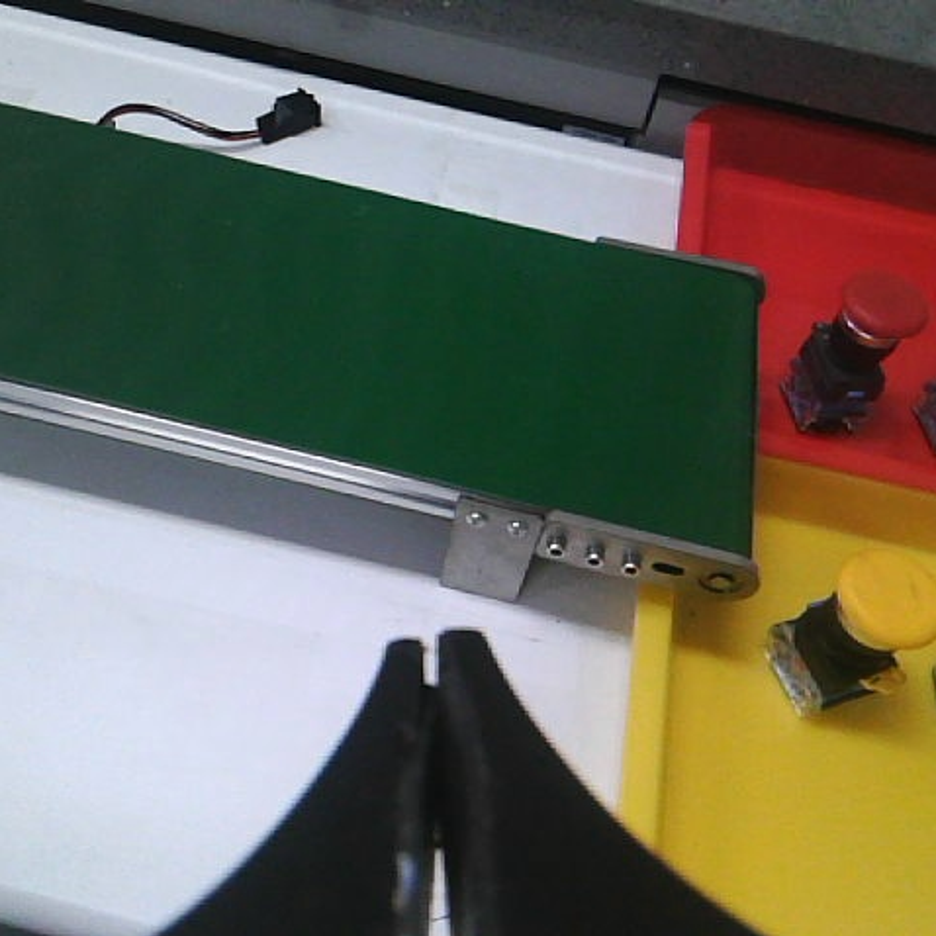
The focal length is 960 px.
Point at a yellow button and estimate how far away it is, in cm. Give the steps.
Pixel: (889, 596)
Opposite edges: (890, 551), (890, 649)
Apparent span = 649 - 551 = 98 px
Physical span: about 3.6 cm
Depth = focal length * physical span / apparent span = 960 * 3.6 / 98 = 35.3 cm
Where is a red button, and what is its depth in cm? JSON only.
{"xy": [886, 304], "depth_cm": 42.0}
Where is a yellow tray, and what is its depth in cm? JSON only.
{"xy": [837, 823], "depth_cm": 36.4}
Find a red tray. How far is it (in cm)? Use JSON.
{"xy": [807, 200], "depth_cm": 57.7}
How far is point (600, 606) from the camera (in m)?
0.411
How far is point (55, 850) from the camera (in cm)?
33.5
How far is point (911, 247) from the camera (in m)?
0.561
